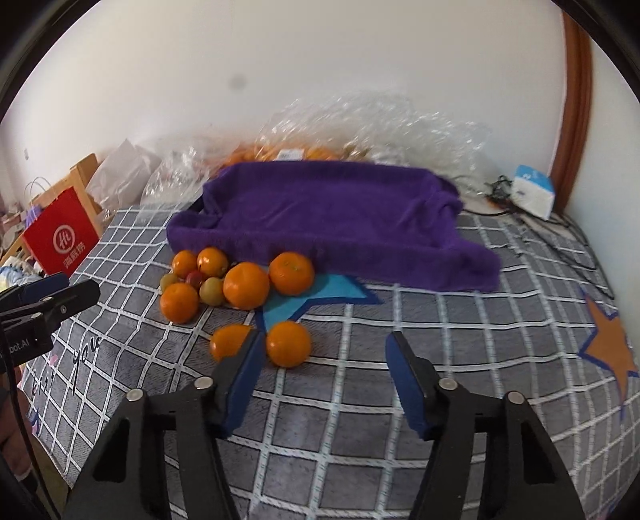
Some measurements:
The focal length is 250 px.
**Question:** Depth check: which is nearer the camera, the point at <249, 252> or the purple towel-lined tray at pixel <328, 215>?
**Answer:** the point at <249, 252>

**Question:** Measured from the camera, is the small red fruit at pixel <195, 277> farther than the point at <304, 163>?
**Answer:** no

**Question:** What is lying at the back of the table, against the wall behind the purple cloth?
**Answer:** Clear plastic bags are lying there, with some orange things visible inside.

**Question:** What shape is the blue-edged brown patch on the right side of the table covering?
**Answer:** It is shaped like a star.

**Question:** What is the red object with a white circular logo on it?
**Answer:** A red bag

